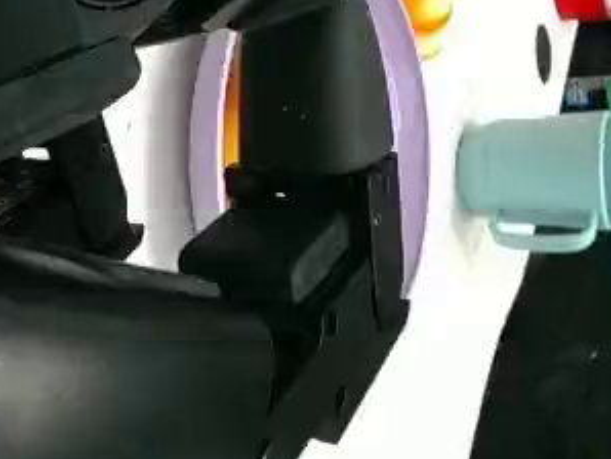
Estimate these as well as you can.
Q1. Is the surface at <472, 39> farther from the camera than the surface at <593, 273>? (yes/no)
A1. no

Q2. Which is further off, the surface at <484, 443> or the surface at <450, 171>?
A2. the surface at <484, 443>

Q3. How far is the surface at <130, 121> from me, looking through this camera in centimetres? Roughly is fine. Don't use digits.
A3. twenty-seven centimetres

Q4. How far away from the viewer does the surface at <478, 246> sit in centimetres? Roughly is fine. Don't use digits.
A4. fifty-nine centimetres

